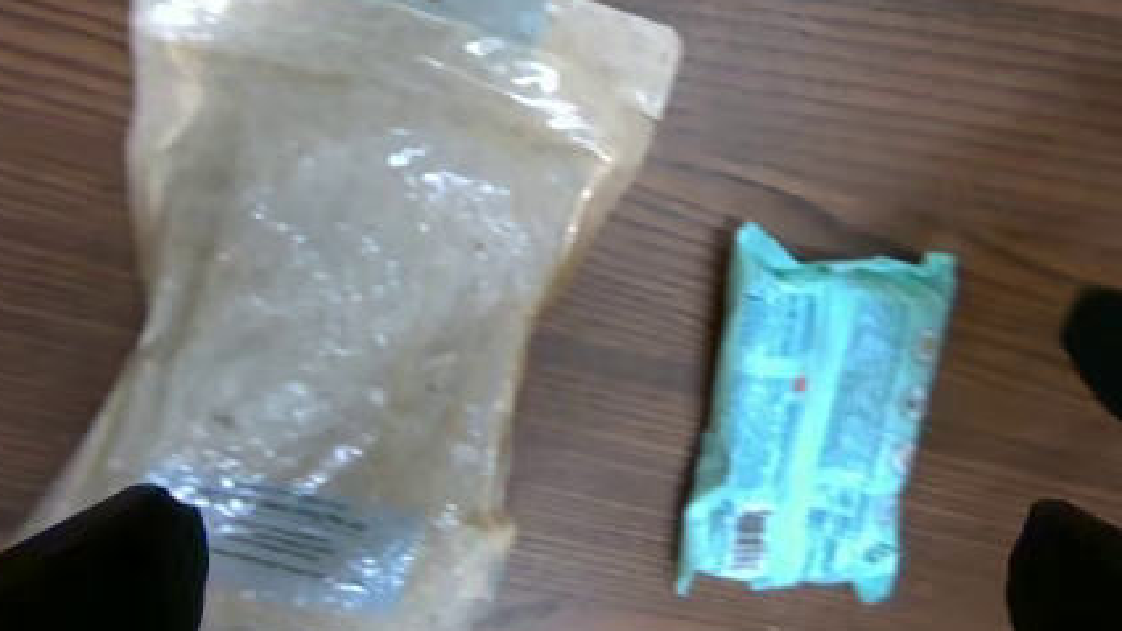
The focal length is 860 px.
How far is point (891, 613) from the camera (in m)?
0.321
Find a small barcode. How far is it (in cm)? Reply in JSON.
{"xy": [745, 537], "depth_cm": 28.9}
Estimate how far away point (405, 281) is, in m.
0.247
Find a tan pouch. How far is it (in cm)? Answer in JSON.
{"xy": [344, 339], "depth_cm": 24.4}
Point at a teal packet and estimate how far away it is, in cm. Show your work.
Position in the image: (819, 410)
Opposite edges: (785, 587), (845, 260)
Size in the image = √((845 - 785)² + (587 - 260)²) = 332 px
Physical size ≈ 11.7 cm
Depth = focal length × physical size / size in the image = 860 × 11.7 / 332 = 30.3 cm
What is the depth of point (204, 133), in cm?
23.8
